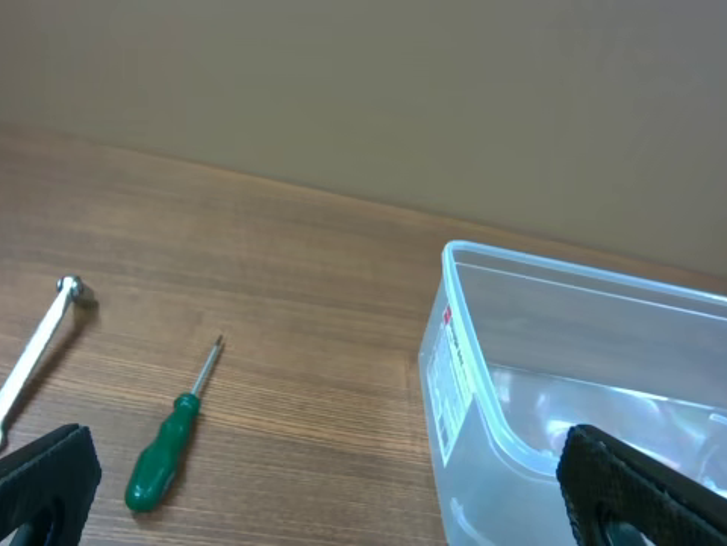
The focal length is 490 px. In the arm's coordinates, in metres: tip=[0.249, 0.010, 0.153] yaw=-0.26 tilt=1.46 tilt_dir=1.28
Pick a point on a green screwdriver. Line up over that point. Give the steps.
Green screwdriver: at (155, 470)
Going straight down, the gripper lands: below the image
Offset right in the image ≈ -0.057 m
Offset up in the image ≈ 0.091 m
Image right, in the arm's axes = (cos(yaw), sin(yaw)) = (cos(-0.26), sin(-0.26)) = (0.966, -0.257)
Image up, in the arm's axes = (-sin(yaw), cos(yaw)) = (0.257, 0.966)
Move = offset right × image right + offset up × image up = -0.057 × (0.966, -0.257) + 0.091 × (0.257, 0.966) = (-0.032, 0.103) m
Goal = tip + move = (0.249, 0.010) + (-0.032, 0.103) = (0.217, 0.113) m
Distance to move = √((-0.032)² + 0.103²) = 0.108 m
Lined up already (within 0.02 m)? 0.108 ≥ 0.02, so no
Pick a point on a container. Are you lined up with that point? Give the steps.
Container: at (565, 343)
Going straight down, the gripper lands: below the image
Offset right in the image ≈ 0.211 m
Offset up in the image ≈ 0.228 m
Image right, in the arm's axes = (cos(yaw), sin(yaw)) = (cos(-0.26), sin(-0.26)) = (0.966, -0.257)
Image up, in the arm's axes = (-sin(yaw), cos(yaw)) = (0.257, 0.966)
Move = offset right × image right + offset up × image up = 0.211 × (0.966, -0.257) + 0.228 × (0.257, 0.966) = (0.262, 0.166) m
Goal = tip + move = (0.249, 0.010) + (0.262, 0.166) = (0.511, 0.176) m
Distance to move = √(0.262² + 0.166²) = 0.310 m
Lined up (within 0.02 m)? 0.310 ≥ 0.02, so no
